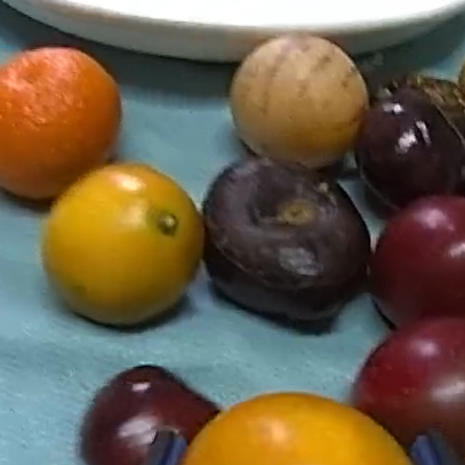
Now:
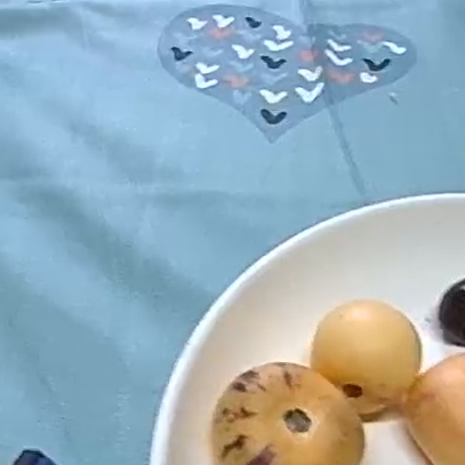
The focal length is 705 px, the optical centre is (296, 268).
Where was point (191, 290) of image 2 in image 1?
out of view
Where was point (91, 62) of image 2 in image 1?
out of view
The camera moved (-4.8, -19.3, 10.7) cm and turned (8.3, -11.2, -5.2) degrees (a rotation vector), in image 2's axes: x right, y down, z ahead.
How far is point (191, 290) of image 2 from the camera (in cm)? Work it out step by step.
In image 1: out of view, so can't triangulate
Depth ≈ 28.5 cm
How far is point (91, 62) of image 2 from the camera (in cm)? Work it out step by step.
In image 1: out of view, so can't triangulate
Depth ≈ 41.1 cm
